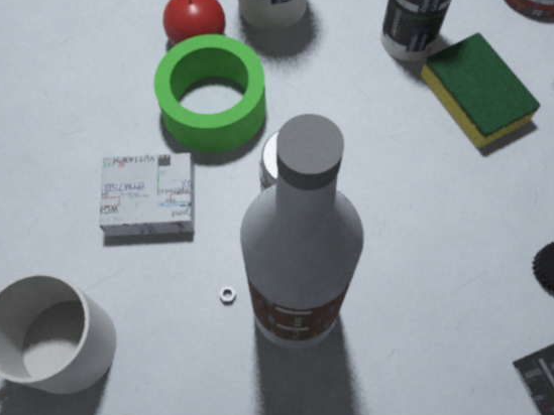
Q1. The sponge @ (479, 90) and the bottle @ (302, 237): which of them is farther from the lens? Tell me briefly.
A1. Probably the sponge.

Q2. Estimate depth: the mug @ (41, 338). [mm] Tell me briefly.
A2. Approximately 529 mm.

Q3. From where the camera sits, does the spot at pixel (332, 155) lie nearer than the spot at pixel (141, 205)?
A3. Yes.

Q4. The spot at pixel (517, 9) and the spot at pixel (143, 176): which one is nearer to the camera? Tell me briefly.
A4. The spot at pixel (143, 176), it seems.

